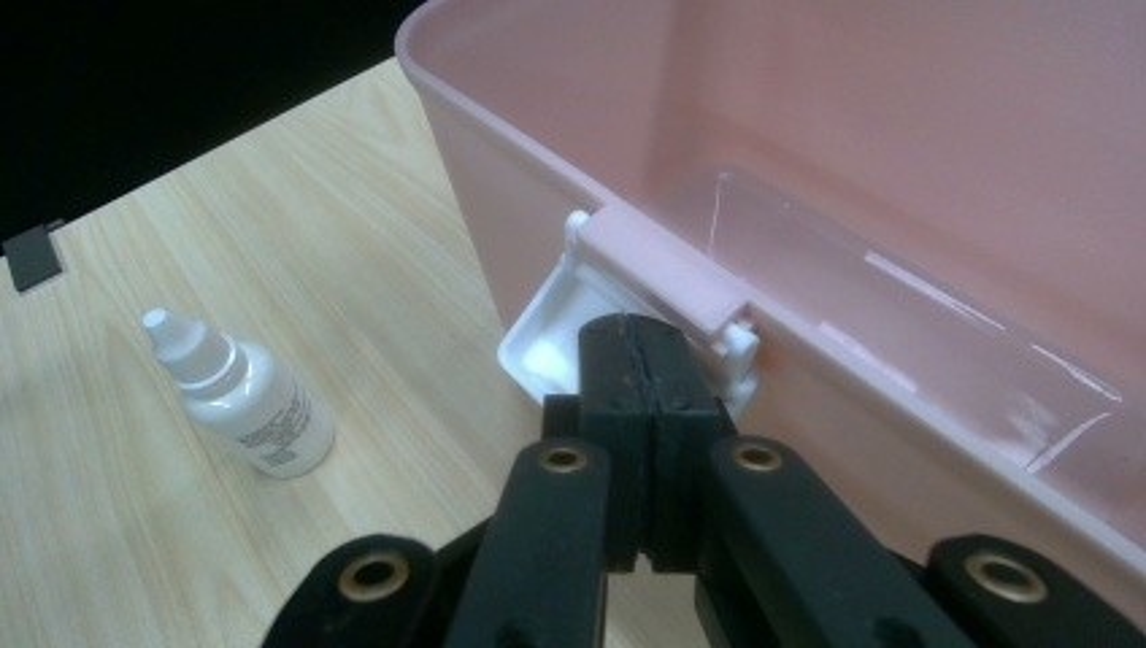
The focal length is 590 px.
Input: will need to grip the small white dropper bottle at (244,395), how wide is it
[centimeters]
Output: around 3.0 cm
Input: For the box at (866,174) and the white latch at (547,349), which is farther from the camera?
Output: the box
Input: what depth is the small white dropper bottle at (244,395) at
[centimeters]
Output: around 18.6 cm
